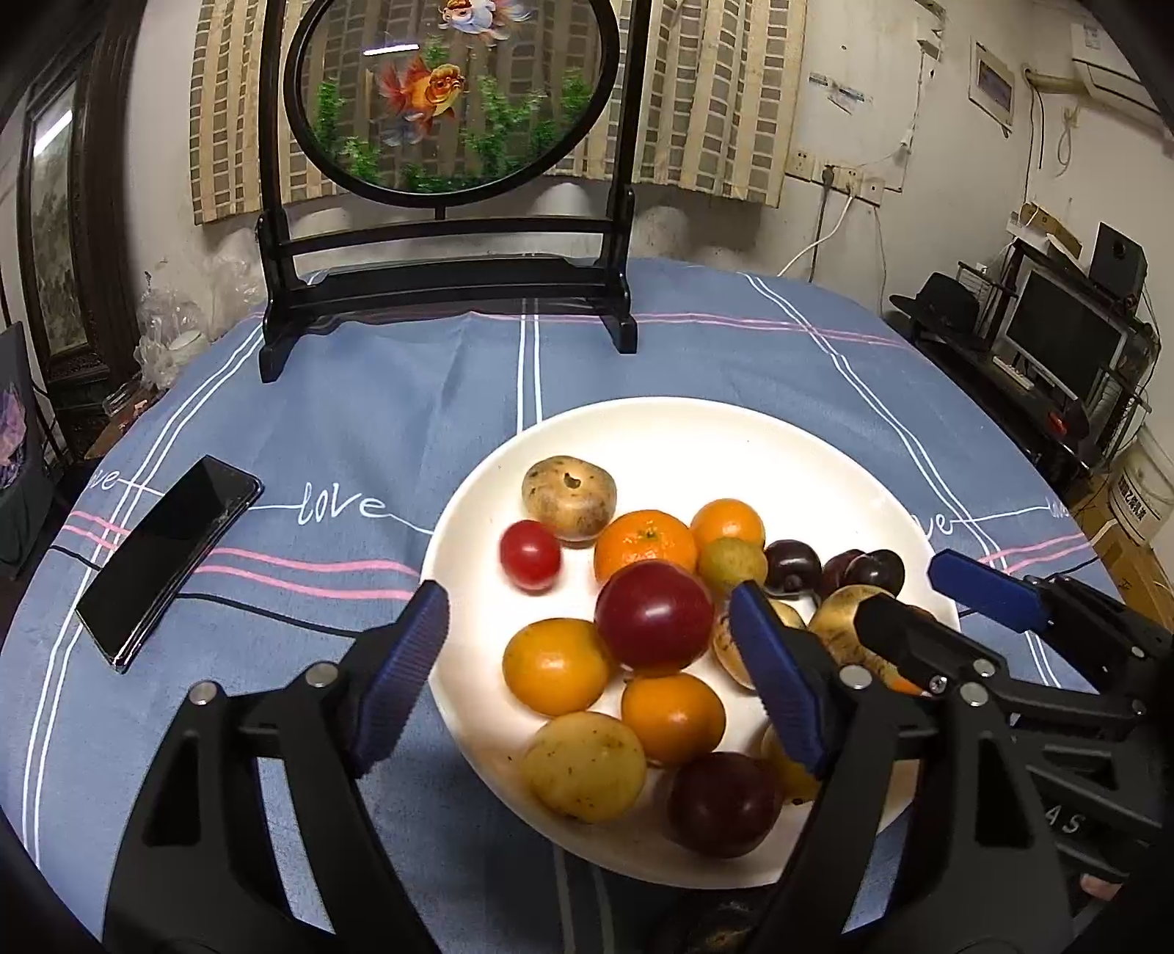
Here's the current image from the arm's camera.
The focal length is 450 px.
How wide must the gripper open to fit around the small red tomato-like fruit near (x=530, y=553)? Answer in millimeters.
27
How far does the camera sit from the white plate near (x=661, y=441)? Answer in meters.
0.266
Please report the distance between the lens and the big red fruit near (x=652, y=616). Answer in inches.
5.1
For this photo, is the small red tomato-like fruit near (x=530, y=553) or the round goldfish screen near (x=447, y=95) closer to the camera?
small red tomato-like fruit
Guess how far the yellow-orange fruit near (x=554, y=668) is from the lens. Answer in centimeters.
13.6
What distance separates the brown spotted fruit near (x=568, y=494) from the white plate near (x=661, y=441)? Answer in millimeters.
85
